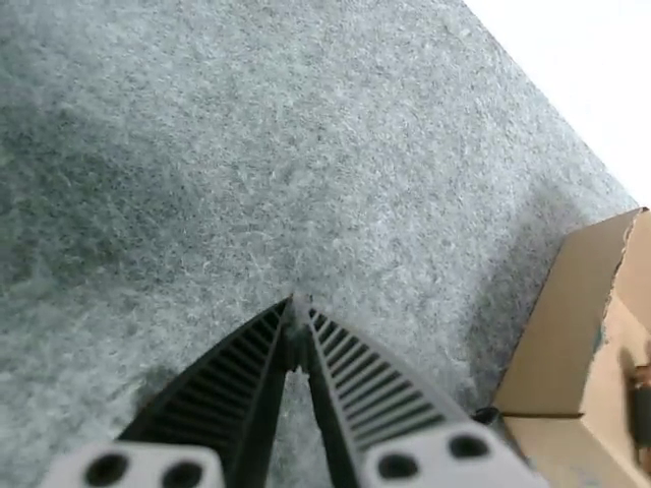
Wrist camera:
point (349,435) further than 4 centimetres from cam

Yes.

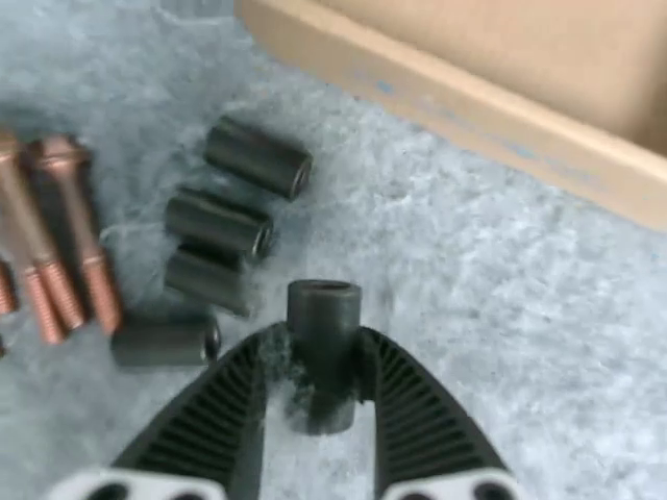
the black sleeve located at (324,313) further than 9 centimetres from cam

Yes.

